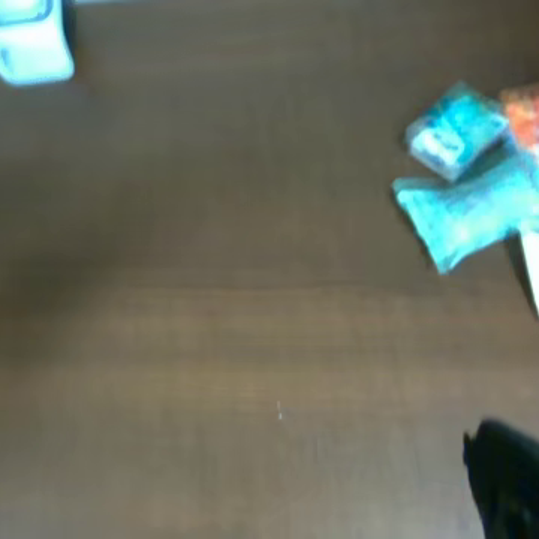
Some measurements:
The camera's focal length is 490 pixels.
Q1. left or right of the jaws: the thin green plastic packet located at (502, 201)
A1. right

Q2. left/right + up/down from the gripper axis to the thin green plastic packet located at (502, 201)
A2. 23.8 centimeters to the right, then 4.7 centimeters down

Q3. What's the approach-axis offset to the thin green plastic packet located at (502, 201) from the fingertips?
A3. 32.4 centimeters

